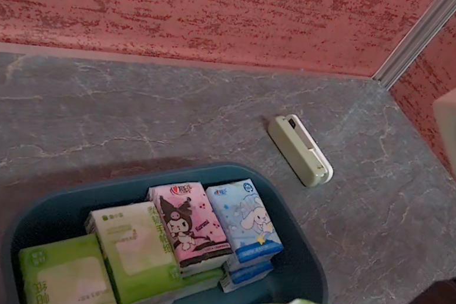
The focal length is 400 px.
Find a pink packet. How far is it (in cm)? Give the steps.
Pixel: (200, 241)
Endpoints: (172, 184), (210, 268)
Size in pixels = sqrt((210 - 172)^2 + (268 - 184)^2) = 92 px
True size: about 7.6 cm
Distance from the camera = focal length * true size / size in pixels = 400 * 7.6 / 92 = 33.0 cm
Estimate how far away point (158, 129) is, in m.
0.47
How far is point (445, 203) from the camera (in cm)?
66.7
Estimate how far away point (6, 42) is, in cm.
46.9
